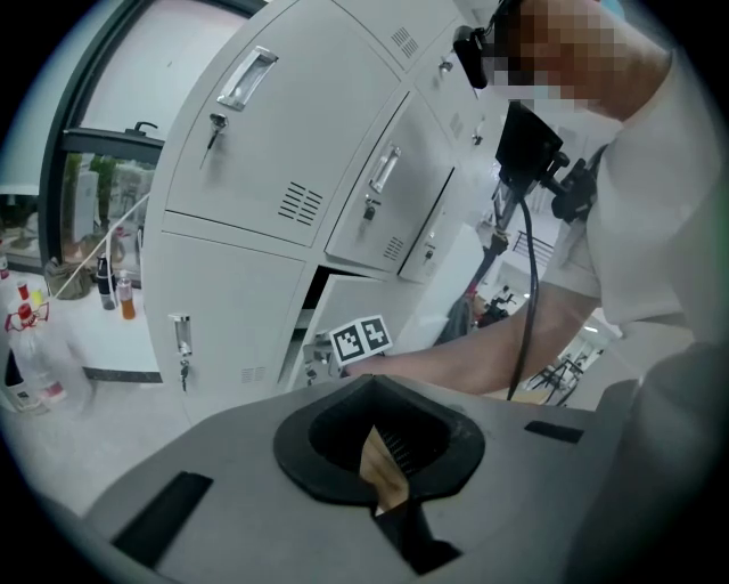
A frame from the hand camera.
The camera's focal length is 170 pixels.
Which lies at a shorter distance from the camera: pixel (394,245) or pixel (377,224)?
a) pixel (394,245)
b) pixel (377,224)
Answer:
b
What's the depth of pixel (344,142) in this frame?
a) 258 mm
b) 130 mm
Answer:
a
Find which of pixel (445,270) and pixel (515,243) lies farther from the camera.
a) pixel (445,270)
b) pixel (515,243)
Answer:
b
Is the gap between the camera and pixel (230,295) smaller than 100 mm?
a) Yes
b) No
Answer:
b
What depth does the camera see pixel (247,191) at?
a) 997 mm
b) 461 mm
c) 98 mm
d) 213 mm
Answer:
d
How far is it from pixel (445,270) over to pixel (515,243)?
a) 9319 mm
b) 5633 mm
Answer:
b
